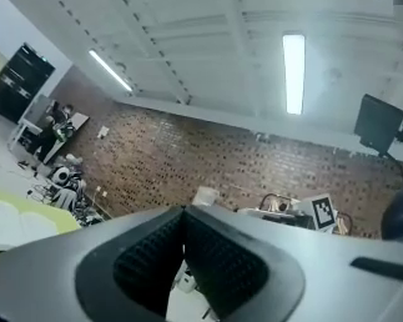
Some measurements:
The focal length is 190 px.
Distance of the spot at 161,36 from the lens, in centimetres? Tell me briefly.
The depth of the spot at 161,36 is 226.0 cm.
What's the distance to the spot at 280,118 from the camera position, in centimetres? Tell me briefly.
The spot at 280,118 sits 296.5 cm from the camera.
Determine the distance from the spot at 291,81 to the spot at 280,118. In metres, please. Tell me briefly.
The real-world distance between the spot at 291,81 and the spot at 280,118 is approximately 1.317 m.
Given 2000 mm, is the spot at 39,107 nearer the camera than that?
no
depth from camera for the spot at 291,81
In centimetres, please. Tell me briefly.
In camera coordinates, the spot at 291,81 has a depth of 170.6 cm.
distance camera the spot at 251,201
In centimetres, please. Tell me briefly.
The depth of the spot at 251,201 is 270.1 cm.
